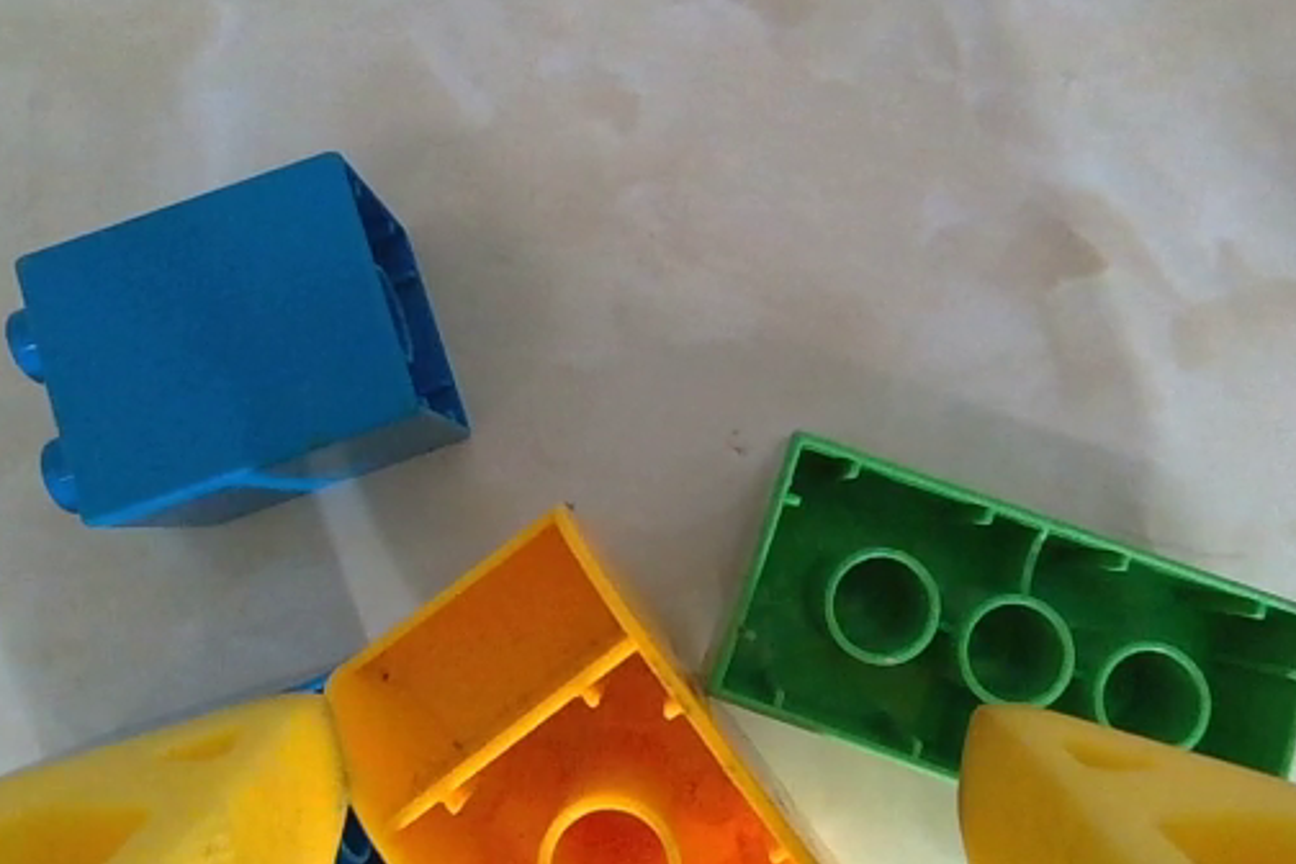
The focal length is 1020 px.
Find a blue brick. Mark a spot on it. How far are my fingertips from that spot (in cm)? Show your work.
Where the fingertips would meet: pixel (652, 753), depth: about 9.4 cm
Blue brick: pixel (235, 351), depth: about 10.9 cm
Forward = object depth - fingertip depth = 10.9 - 9.4 = 1.5 cm
Right of the fingertips: about -4.5 cm
Down from the fingertips: about -3.8 cm
Straight-line distance = sqrt(forward^2 + right^2 + down^2) = sqrt(1.5^2 + (-4.5)^2 + (-3.8)^2) = 6.1 cm
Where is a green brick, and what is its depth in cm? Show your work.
Position in the image: (909, 600)
Edge pixels: (754, 562), (1294, 749)
Size in pixels = sqrt((1294 - 754)^2 + (749 - 562)^2) = 571 px
Physical size: about 6.2 cm
Depth = focal length * physical size / size in pixels = 1020 * 6.2 / 571 = 11.1 cm
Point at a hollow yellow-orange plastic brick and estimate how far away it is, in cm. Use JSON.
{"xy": [554, 798], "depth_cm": 9.6}
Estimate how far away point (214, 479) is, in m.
0.107
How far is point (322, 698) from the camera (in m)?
0.093
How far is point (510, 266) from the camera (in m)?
0.143
